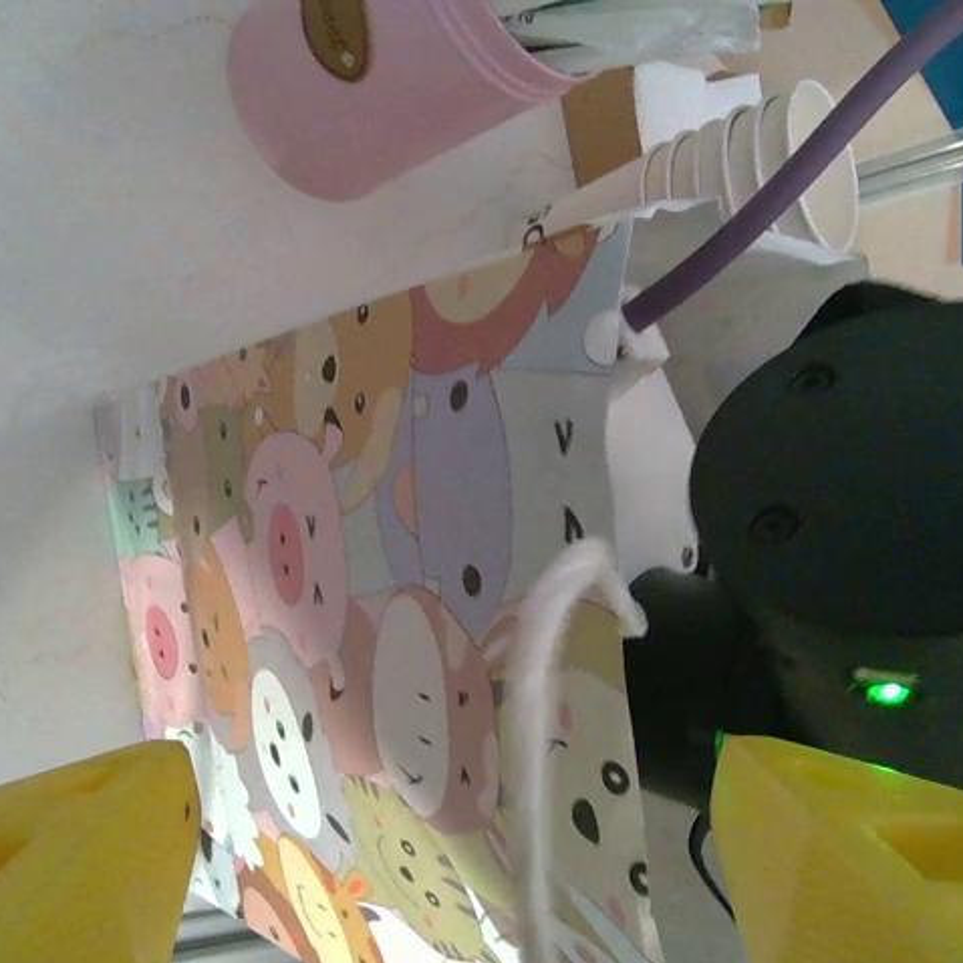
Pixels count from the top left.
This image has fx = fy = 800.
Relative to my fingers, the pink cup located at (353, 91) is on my left.
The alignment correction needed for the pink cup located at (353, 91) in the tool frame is 0.042 metres left and 0.077 metres up.
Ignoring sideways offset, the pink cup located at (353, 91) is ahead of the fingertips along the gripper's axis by 0.308 metres.
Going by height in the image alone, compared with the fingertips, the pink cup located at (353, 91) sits higher.
